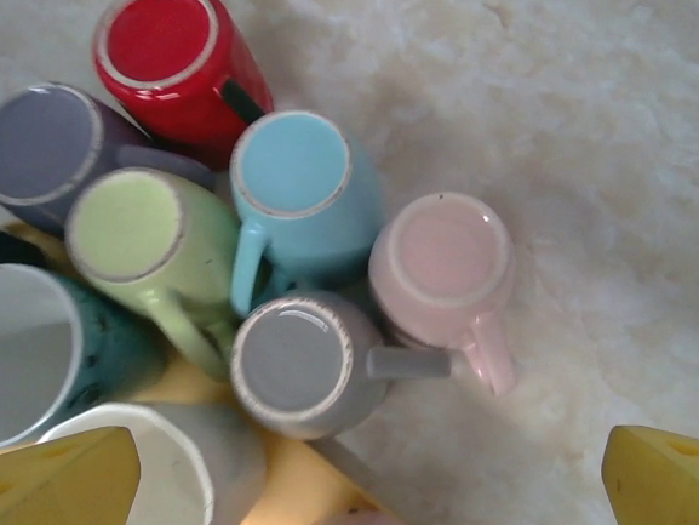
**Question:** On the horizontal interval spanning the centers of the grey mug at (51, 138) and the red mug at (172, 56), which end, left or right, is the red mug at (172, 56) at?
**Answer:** Right.

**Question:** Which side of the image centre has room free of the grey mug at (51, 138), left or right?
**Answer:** Right.

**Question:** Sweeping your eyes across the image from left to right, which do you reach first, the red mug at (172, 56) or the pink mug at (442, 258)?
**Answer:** The red mug.

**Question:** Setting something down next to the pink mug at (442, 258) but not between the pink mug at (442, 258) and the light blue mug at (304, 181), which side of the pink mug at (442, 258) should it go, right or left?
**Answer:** Right.

